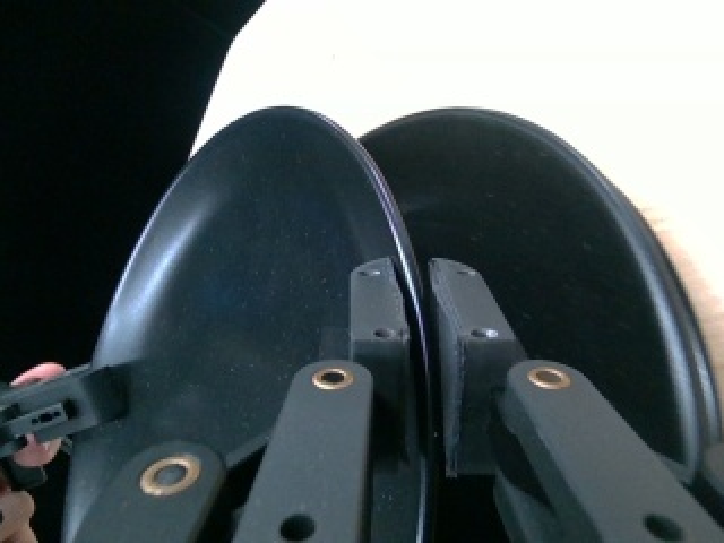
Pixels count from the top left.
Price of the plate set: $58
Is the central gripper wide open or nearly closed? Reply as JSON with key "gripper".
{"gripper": "nearly closed"}
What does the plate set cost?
The plate set costs $58.
Estimate the distance from the camera to the plate near [254, 283].
Around 190 mm.
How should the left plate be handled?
Grip the rim firmly but gently.
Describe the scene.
Two dark, round plates overlap in front of a pale surface, and the jaws of a dark gripper are on either side of the left plate's rim. At the left edge, another dark gripper-like device touches that plate, with some fingers visible beside it. The background at the upper left is black.
